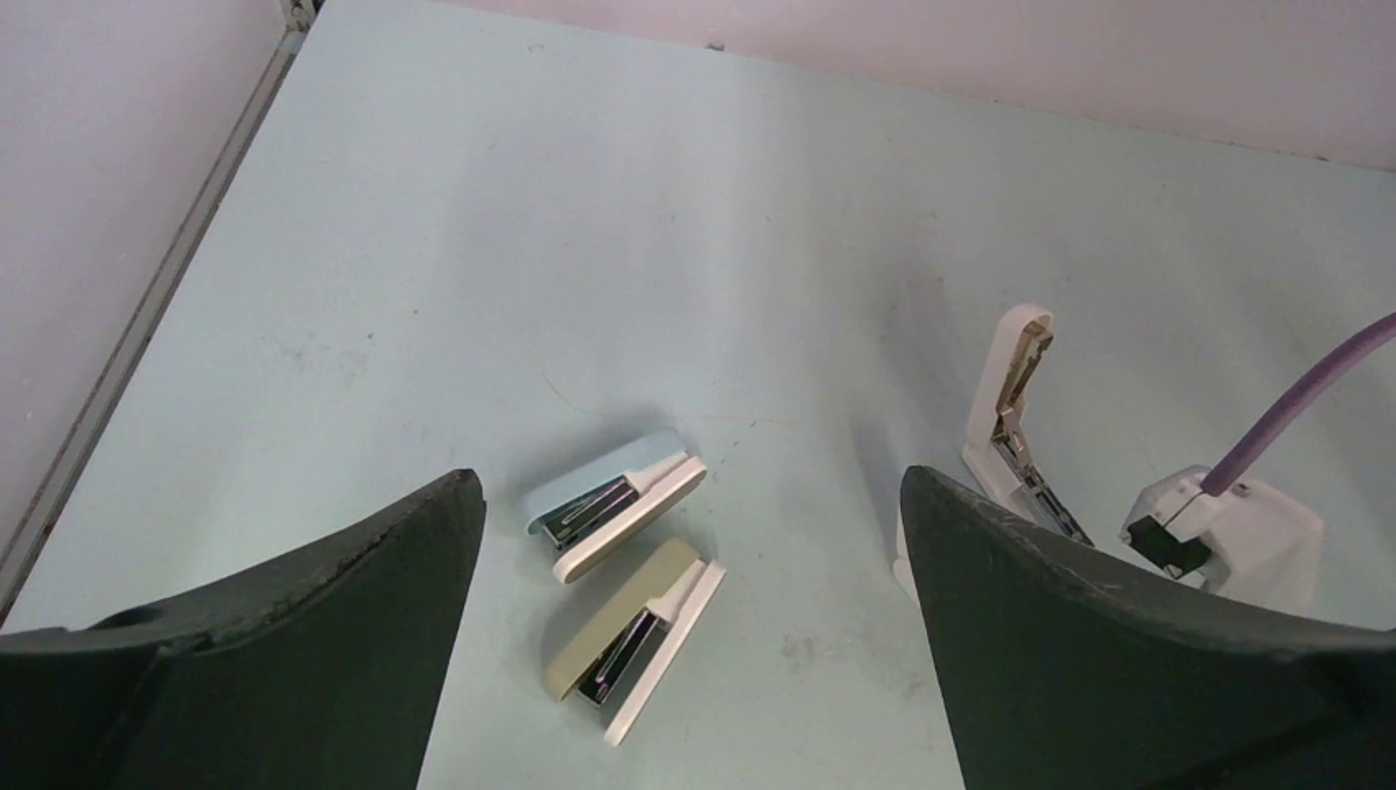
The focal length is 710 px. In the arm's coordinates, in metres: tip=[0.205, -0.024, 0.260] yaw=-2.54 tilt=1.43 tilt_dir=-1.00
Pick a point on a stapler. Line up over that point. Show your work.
Stapler: at (656, 604)
Spot straight below the gripper: (620, 675)
Error right in the image ≈ 0.017 m
Error up in the image ≈ 0.036 m
Image right, in the arm's axes = (cos(yaw), sin(yaw)) = (cos(-2.54), sin(-2.54)) = (-0.824, -0.566)
Image up, in the arm's axes = (-sin(yaw), cos(yaw)) = (0.566, -0.824)
Move = error right · image right + error up · image up = 0.017 · (-0.824, -0.566) + 0.036 · (0.566, -0.824) = (0.006, -0.039) m
Target = tip + move = (0.205, -0.024) + (0.006, -0.039) = (0.211, -0.063) m
Length of the move = √(0.006² + (-0.039)²) = 0.039 m
Already lined up (within 0.02 m)? 0.039 ≥ 0.02, so no
